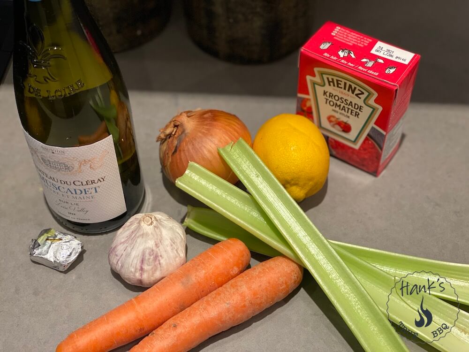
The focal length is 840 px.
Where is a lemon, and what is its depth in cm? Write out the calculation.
Location: (294, 154)
Edge pixels: (272, 117), (316, 191)
Size in pixels = sqrt((316 - 272)**2 + (191 - 117)**2) = 86 px
Physical size ~ 7.0 cm
Depth = focal length * physical size / size in pixels = 840 * 7.0 / 86 = 68.4 cm
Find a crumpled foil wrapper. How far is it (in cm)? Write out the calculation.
Location: (55, 249)
Edge pixels: (29, 248), (81, 250)
Size in pixels = sqrt((81 - 29)**2 + (250 - 248)**2) = 52 px
Physical size ~ 4.2 cm
Depth = focal length * physical size / size in pixels = 840 * 4.2 / 52 = 67.8 cm
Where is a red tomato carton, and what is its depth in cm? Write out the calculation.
Location: (355, 94)
Edge pixels: (331, 22), (381, 171)
Size in pixels = sqrt((381 - 331)**2 + (171 - 22)**2) = 157 px
Physical size ~ 13.1 cm
Depth = focal length * physical size / size in pixels = 840 * 13.1 / 157 = 70.1 cm
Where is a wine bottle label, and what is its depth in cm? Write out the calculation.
Location: (80, 179)
Edge pixels: (24, 133), (124, 211)
Size in pixels = sqrt((124 - 24)**2 + (211 - 133)**2) = 127 px
Physical size ~ 9.8 cm
Depth = focal length * physical size / size in pixels = 840 * 9.8 / 127 = 64.8 cm
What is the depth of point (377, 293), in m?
0.642
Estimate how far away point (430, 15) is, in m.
0.914
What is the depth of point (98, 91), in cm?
65.2
